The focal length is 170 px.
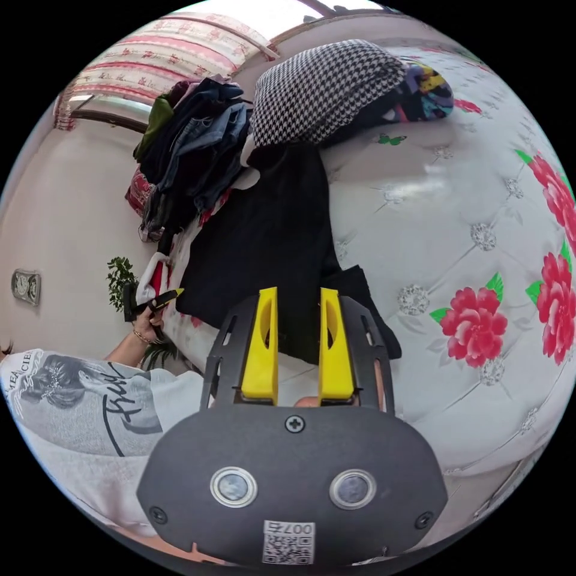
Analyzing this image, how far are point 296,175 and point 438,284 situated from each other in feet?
0.835

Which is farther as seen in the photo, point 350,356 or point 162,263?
point 162,263

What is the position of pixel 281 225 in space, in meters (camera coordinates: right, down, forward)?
(-0.009, -0.108, 0.257)

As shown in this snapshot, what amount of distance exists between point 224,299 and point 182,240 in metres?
0.725

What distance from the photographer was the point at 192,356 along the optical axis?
43.9 centimetres

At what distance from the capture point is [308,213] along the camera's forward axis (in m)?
0.228

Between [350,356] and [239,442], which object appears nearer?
[239,442]

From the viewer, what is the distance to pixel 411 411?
113 mm

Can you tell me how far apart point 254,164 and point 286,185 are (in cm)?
10.8

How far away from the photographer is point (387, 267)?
164mm

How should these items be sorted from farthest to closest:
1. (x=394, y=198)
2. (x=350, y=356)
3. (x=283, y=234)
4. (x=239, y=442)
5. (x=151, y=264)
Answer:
(x=151, y=264)
(x=283, y=234)
(x=394, y=198)
(x=350, y=356)
(x=239, y=442)

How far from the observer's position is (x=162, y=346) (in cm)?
128.5

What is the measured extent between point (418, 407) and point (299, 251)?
0.233m

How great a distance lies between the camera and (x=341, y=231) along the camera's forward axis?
209mm

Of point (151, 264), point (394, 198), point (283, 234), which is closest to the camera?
point (394, 198)

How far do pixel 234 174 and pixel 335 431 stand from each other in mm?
638

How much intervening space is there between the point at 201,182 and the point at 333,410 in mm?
674

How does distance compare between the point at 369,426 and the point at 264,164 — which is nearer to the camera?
the point at 369,426

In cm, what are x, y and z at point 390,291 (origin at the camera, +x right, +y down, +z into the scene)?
(11.0, -0.1, 15.8)

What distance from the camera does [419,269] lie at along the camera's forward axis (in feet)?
0.464

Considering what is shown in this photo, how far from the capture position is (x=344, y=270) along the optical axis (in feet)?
0.622

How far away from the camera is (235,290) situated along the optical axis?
312 millimetres

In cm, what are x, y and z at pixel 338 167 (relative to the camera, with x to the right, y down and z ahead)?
(8.8, -21.4, 23.1)
